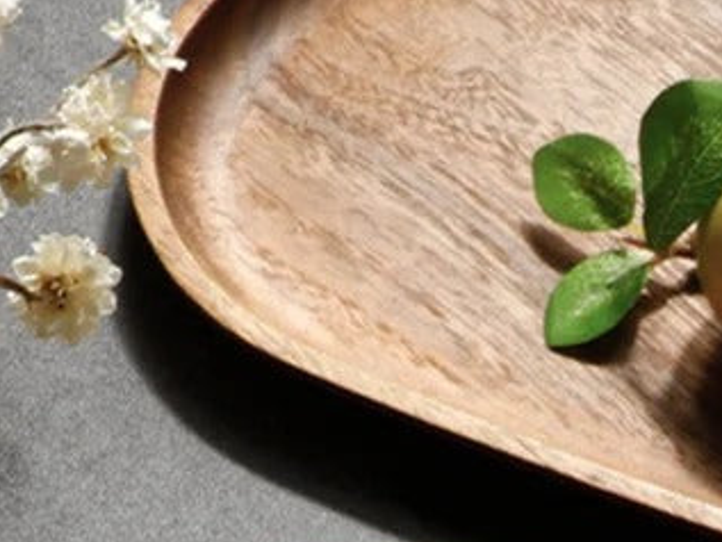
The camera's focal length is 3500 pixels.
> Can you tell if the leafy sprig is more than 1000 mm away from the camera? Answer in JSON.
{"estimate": false}
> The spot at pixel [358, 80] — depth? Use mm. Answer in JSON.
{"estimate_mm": 829}
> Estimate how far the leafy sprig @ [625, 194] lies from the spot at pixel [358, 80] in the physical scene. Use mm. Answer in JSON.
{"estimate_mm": 79}
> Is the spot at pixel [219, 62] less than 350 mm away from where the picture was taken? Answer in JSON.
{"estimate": false}
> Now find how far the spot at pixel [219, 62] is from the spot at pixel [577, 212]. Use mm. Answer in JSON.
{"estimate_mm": 96}
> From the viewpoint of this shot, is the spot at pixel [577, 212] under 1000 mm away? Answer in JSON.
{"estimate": true}
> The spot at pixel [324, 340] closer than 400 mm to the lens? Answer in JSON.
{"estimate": false}
